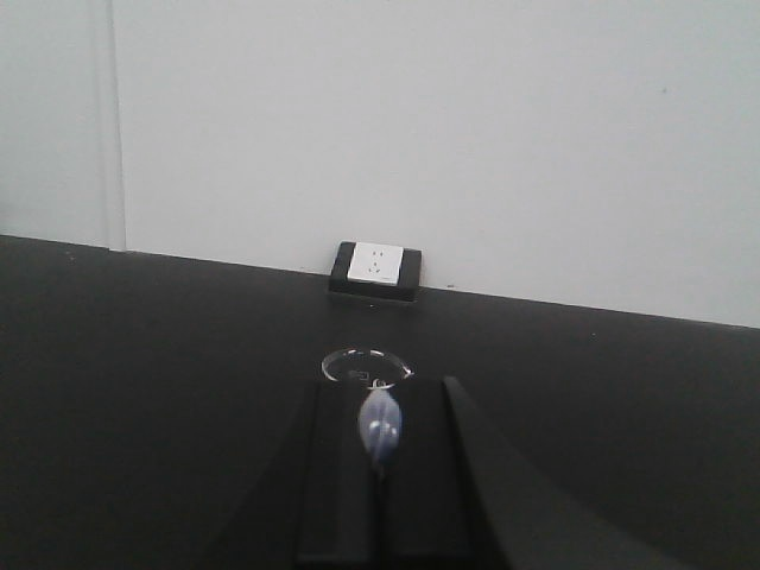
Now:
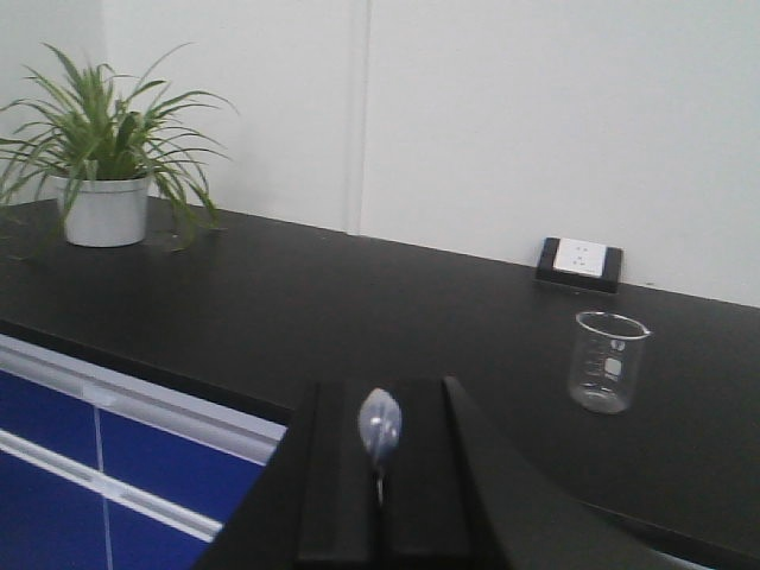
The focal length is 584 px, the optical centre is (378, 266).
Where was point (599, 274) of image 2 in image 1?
[395, 282]
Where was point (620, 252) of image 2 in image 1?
[419, 254]
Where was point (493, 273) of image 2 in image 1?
[279, 288]
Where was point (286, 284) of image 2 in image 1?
out of view
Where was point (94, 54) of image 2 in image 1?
out of view
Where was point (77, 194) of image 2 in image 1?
out of view
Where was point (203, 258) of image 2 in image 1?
out of view
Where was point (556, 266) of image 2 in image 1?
[350, 276]
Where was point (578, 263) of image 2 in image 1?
[374, 270]
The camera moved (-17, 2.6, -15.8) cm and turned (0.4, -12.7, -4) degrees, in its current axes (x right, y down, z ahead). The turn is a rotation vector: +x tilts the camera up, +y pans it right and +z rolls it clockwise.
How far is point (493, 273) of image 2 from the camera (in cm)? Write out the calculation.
Match in image 1: (279, 288)
Lens distortion: small
Corrected for the turn = (279, 288) rotated by (-0.4, 12.7, 4) degrees = (408, 289)
Shift in x = 408 - 493 = -85 px
Pixels from centre = 408 - 378 = 30 px
Depth = (focal length × move right - pixels from centre × move ahead) / shift = (584 × (-17) - 30 × (-15.8)) / (-85) = (-9928 - (-474)) / (-85) = -9454 / (-85) = 111.2 cm
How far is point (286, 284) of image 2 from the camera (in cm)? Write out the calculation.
Match in image 1: out of view, so can't triangulate
Depth ≈ 97.3 cm
